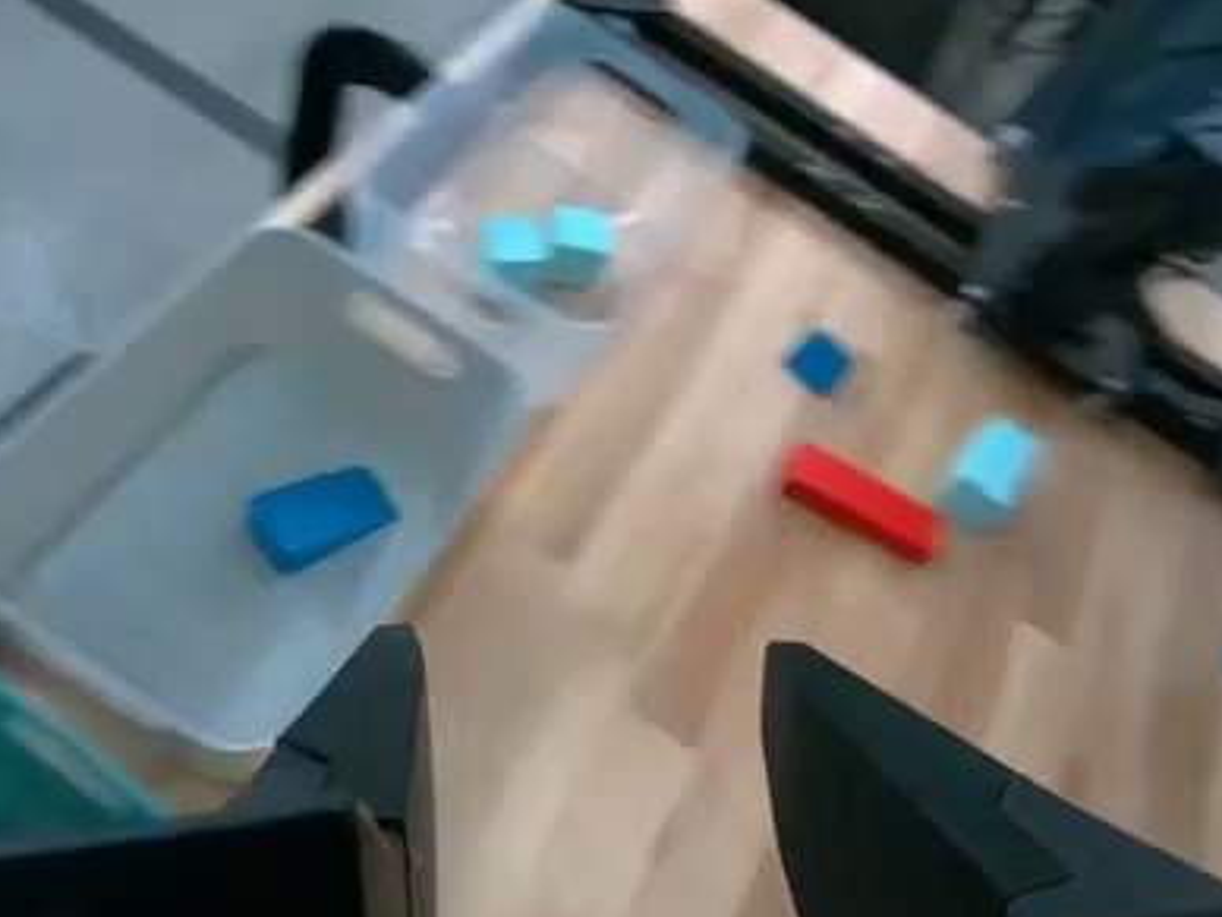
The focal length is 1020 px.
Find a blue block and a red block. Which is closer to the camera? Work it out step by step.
Blue block: pixel (310, 518), depth ~ 42.7 cm
Red block: pixel (826, 480), depth ~ 53.6 cm
Compare the depths: 42.7 < 53.6
Answer: blue block
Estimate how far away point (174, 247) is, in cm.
148.6
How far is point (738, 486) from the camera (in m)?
0.53
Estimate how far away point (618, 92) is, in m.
0.64
